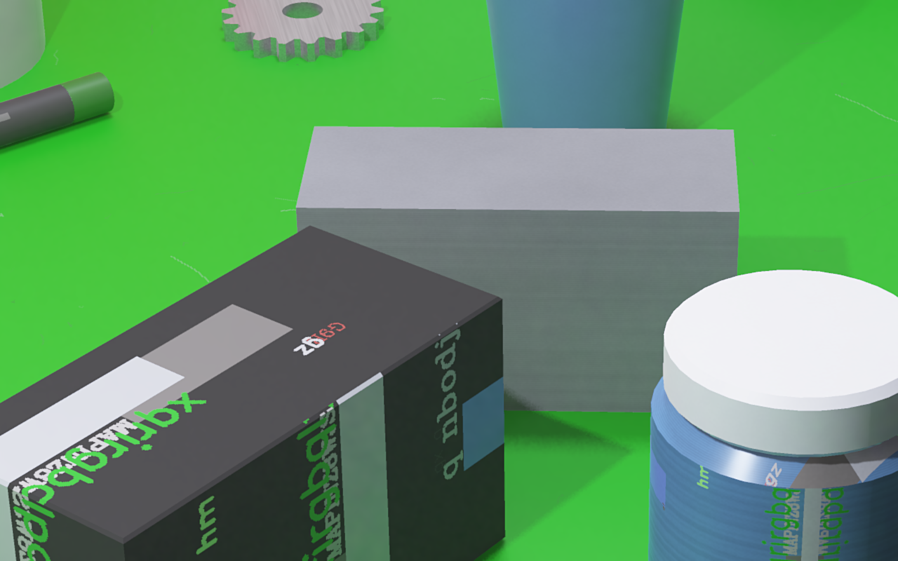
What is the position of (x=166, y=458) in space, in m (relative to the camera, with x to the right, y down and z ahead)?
(-0.064, 0.040, 0.618)

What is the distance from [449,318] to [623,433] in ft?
0.35

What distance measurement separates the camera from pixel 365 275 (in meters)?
0.69

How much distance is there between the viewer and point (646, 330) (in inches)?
29.75

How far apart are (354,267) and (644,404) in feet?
0.38

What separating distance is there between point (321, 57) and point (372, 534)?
0.35 meters

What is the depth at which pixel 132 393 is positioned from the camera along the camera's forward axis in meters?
0.64

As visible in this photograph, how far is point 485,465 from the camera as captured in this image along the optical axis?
69.7cm

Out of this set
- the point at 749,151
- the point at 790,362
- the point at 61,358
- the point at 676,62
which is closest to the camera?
the point at 790,362

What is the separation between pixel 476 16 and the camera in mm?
1011

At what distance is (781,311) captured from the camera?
0.61 m

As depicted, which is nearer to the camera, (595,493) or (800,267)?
(595,493)

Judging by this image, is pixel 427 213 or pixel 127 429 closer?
pixel 127 429

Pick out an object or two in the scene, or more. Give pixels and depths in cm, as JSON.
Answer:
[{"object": "block", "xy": [545, 238], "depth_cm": 74.3}]

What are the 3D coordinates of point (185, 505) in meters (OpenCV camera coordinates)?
(-0.058, 0.050, 0.603)

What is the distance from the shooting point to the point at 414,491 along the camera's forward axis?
674mm

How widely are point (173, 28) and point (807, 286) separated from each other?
44.2 cm

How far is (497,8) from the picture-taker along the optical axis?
87.8 cm
